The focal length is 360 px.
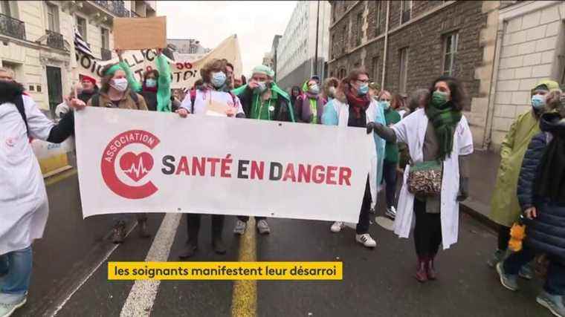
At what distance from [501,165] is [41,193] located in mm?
3818

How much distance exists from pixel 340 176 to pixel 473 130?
982 cm

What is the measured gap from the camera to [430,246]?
3238mm

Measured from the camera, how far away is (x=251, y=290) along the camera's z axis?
9.67 feet

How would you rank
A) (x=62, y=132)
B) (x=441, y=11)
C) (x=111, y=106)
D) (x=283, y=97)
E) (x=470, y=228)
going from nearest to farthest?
(x=62, y=132)
(x=111, y=106)
(x=283, y=97)
(x=470, y=228)
(x=441, y=11)

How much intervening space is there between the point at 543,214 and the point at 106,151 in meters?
3.45

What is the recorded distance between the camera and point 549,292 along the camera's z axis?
2844 mm

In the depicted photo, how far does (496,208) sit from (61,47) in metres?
22.3

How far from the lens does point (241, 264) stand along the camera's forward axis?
3.37 metres

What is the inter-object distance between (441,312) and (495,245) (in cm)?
188

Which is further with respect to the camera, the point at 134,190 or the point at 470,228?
the point at 470,228

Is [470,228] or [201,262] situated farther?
[470,228]

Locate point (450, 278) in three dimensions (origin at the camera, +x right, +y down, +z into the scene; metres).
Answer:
(1.52, 1.09, 3.30)

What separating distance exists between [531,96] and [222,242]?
3.19 meters

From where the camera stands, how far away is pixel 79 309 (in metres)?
2.60

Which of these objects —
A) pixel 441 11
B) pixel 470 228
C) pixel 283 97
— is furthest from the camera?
pixel 441 11

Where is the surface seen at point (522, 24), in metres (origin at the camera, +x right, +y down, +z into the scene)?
(6.17, -3.43, 9.34)

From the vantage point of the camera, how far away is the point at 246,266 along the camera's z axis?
3.34m

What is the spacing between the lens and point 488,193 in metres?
6.08

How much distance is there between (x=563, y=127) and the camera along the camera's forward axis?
8.64 feet

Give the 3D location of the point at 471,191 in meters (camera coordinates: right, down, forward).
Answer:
(3.25, 0.56, 6.26)

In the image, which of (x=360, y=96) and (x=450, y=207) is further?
(x=360, y=96)

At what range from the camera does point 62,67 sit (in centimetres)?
1995
